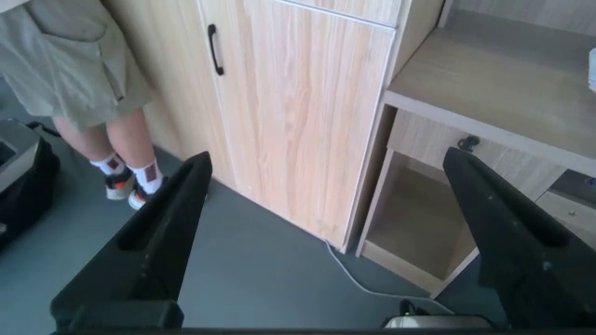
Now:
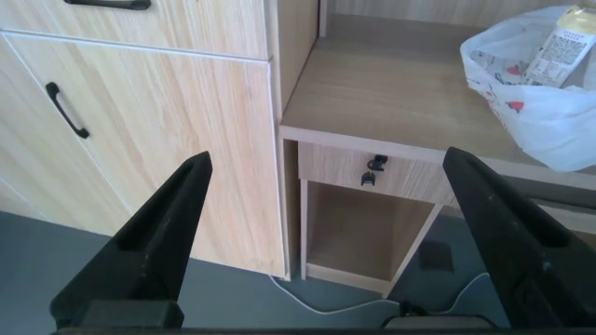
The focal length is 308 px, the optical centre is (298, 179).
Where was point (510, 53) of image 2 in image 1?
out of view
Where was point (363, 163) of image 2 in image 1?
[454, 141]
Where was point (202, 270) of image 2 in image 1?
[269, 221]
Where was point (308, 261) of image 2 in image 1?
[367, 238]
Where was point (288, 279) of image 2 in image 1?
[343, 252]
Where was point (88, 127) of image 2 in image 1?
[225, 67]
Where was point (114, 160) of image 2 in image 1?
[234, 99]
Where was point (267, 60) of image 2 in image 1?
[394, 27]
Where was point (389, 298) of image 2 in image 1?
[437, 299]
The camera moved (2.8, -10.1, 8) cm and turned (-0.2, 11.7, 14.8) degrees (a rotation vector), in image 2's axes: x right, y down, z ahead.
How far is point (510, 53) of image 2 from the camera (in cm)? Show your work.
In image 1: out of view, so can't triangulate
Estimated depth ~ 59.5 cm
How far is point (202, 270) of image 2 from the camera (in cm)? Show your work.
In image 1: (269, 221)
Lens distortion: small
Without the rotation = (269, 221) rotated by (0.2, -11.7, -14.8) degrees = (216, 236)
Shift in y = 236 - 270 = -34 px
Pixels from centre = 236 - 179 = 57 px
Depth = (focal length * move down - pixels from centre * move ahead) / shift = (308 * (-10.1) - 57 * 8) / (-34) = (-3110.8 - 456) / (-34) = -3566.8 / (-34) = 104.9 cm
